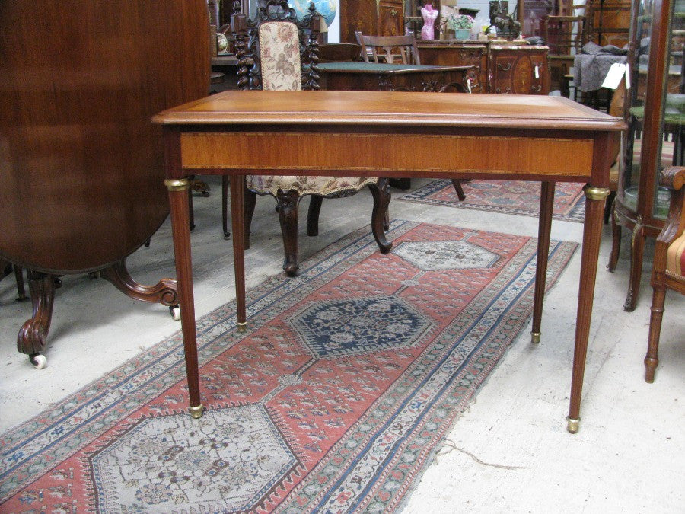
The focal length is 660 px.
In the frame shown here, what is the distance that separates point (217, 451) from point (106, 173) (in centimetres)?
119

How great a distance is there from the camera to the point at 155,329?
246 centimetres

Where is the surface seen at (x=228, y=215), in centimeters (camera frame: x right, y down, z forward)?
(-68, -25, 393)

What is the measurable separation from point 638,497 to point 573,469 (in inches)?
6.2

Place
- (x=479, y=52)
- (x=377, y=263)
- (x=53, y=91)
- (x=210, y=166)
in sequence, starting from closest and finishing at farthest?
1. (x=210, y=166)
2. (x=53, y=91)
3. (x=377, y=263)
4. (x=479, y=52)

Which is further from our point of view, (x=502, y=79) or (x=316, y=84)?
(x=502, y=79)

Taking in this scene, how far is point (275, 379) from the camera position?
2068 mm

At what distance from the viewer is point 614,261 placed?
2955mm

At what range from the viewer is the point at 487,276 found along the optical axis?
116 inches

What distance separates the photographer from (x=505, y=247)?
3326mm

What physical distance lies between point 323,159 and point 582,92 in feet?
18.7

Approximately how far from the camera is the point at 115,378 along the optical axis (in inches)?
82.4

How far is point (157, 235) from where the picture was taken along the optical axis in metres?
3.59

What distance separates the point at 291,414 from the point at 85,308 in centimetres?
118

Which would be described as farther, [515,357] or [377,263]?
[377,263]

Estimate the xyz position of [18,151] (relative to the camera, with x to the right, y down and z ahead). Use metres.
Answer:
(-1.05, -0.34, 2.12)

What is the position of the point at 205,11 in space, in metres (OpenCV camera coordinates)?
(-0.53, -0.95, 2.55)

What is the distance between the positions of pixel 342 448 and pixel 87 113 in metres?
1.46

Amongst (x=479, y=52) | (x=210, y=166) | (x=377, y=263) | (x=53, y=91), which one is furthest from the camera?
(x=479, y=52)

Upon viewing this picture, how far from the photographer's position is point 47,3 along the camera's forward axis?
213 centimetres

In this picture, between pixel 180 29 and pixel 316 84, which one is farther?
pixel 316 84

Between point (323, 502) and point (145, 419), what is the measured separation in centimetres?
63

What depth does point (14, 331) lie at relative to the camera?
2.46m
